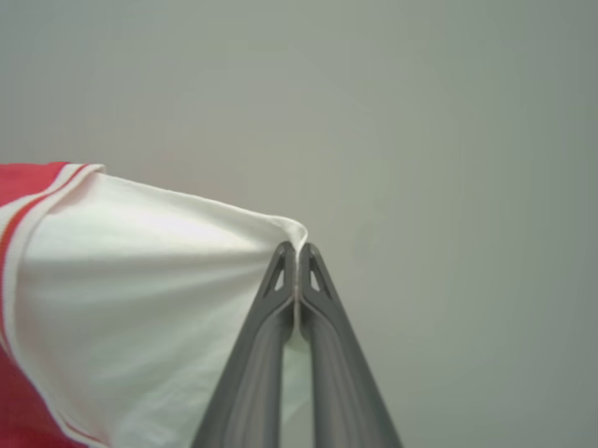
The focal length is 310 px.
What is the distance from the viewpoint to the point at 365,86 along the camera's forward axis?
281 mm

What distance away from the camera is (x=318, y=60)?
28.0 cm

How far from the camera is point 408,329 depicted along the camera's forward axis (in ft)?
1.132

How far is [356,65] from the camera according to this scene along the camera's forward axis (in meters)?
0.279

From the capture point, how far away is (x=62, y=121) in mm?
344

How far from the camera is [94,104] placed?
339 mm

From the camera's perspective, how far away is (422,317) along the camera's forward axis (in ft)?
1.126

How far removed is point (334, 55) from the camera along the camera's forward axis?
0.915 ft
